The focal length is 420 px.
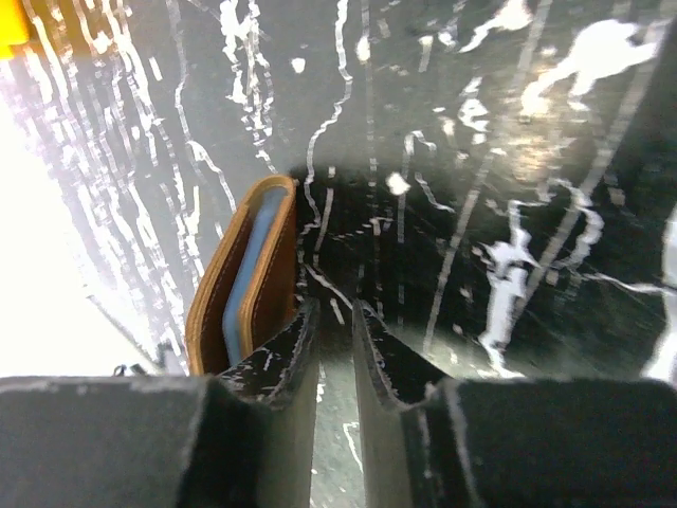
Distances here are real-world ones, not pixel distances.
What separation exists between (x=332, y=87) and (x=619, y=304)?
9.2cm

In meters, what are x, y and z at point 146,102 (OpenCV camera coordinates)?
(-0.101, -0.080, 0.212)

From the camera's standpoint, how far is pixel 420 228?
11.8 centimetres

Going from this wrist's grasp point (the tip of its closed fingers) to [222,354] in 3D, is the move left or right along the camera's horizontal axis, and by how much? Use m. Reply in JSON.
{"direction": "left", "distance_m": 0.037}

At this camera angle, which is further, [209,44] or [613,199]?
[209,44]

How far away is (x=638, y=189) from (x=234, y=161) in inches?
5.63

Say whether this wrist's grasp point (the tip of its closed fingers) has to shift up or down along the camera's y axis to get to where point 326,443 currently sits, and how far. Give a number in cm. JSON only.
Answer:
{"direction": "down", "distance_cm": 8.1}

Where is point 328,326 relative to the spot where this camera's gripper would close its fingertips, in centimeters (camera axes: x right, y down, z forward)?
(-0.4, 0.9, 2.4)

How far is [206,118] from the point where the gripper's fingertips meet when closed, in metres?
0.10

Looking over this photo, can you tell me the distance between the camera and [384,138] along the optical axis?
11.4 cm

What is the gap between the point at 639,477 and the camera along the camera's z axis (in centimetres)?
3.0

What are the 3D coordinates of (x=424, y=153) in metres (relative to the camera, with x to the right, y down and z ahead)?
(0.021, -0.027, 0.107)

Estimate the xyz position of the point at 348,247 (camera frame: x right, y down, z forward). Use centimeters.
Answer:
(0.2, -0.4, 14.4)

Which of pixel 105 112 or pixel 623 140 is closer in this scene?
pixel 623 140

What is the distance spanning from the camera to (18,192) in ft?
1.81

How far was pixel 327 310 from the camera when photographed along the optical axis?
169mm

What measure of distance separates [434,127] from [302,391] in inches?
2.72

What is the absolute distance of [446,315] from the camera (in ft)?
0.41

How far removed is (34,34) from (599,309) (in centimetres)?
39.3

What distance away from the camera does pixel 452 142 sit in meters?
0.10

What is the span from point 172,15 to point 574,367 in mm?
187

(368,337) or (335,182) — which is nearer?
(368,337)

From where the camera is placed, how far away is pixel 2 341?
0.60 metres

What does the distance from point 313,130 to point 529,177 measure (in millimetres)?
70

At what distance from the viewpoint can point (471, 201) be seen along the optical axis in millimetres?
103

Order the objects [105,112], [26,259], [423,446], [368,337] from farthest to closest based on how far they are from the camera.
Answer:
[26,259] → [105,112] → [368,337] → [423,446]

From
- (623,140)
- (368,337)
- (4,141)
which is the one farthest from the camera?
(4,141)
